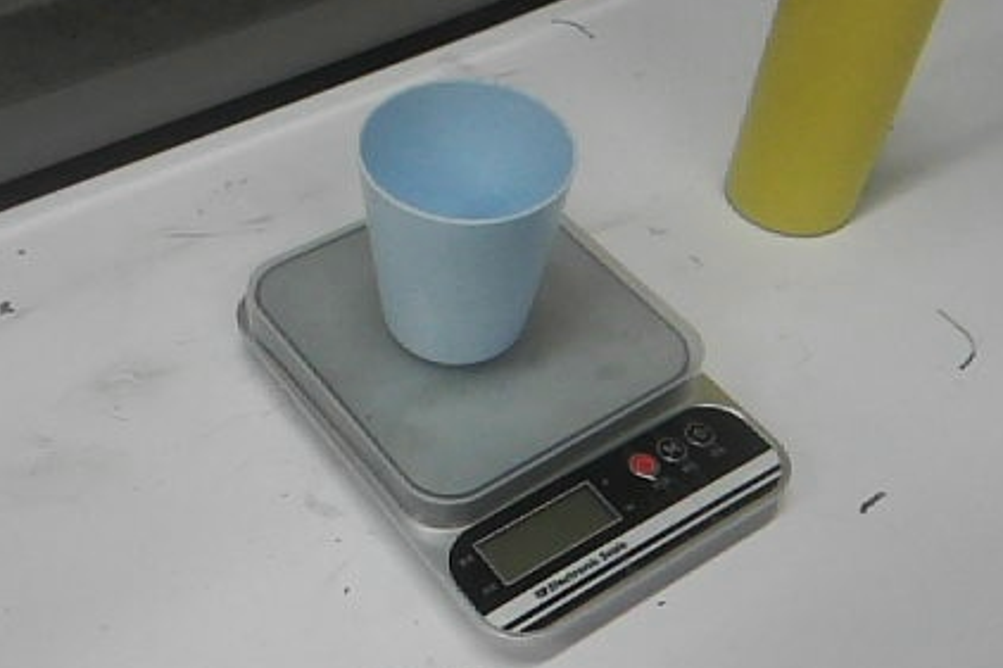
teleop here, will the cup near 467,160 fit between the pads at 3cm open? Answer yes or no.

no

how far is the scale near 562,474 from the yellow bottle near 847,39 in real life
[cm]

21.4

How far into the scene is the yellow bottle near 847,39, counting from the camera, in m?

0.474

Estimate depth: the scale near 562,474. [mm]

441

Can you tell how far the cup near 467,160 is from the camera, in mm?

435

